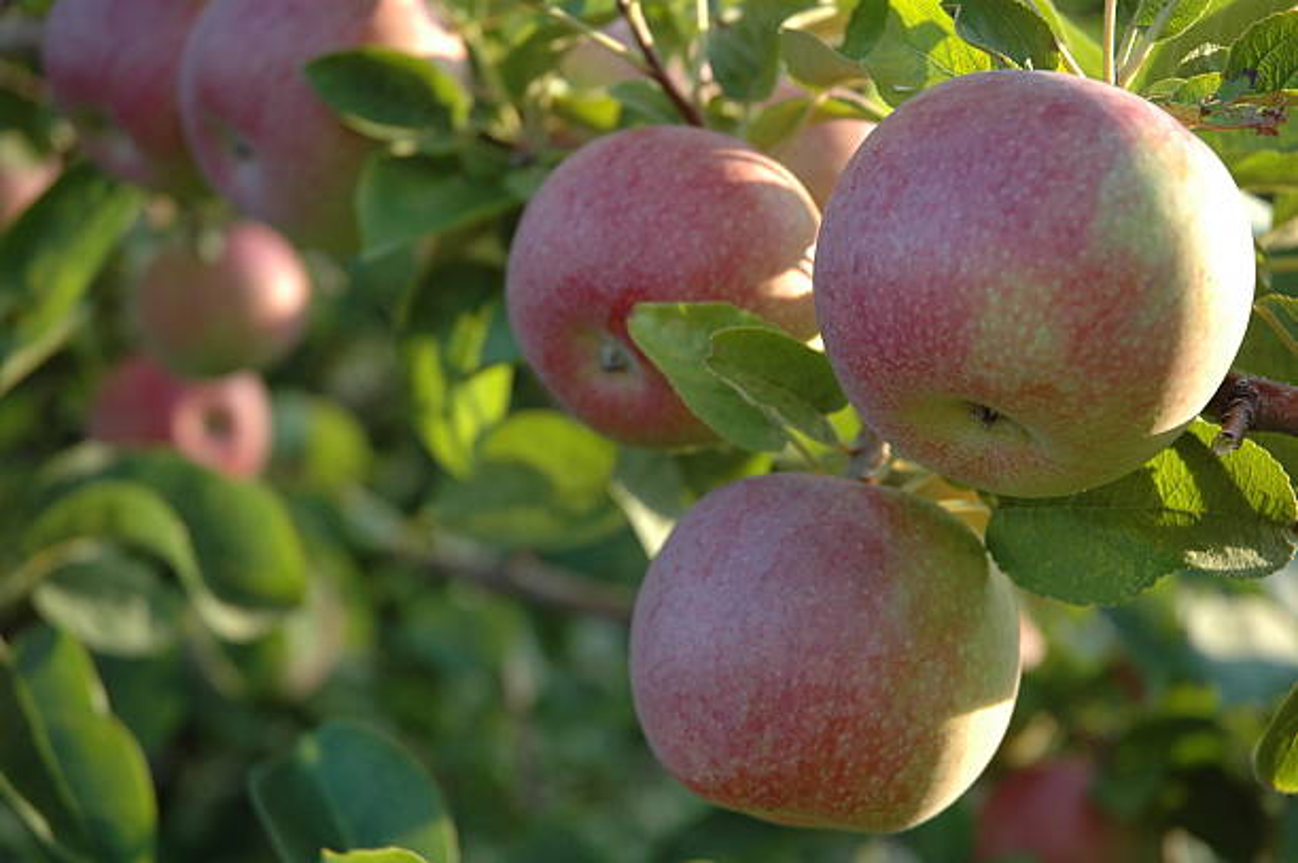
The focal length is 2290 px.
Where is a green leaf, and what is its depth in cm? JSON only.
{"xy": [1152, 524], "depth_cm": 42.2}
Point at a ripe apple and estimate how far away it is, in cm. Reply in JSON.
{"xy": [1031, 280], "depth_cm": 37.2}
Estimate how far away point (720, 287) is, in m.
0.455
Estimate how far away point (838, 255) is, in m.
0.391
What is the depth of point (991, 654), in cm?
43.4
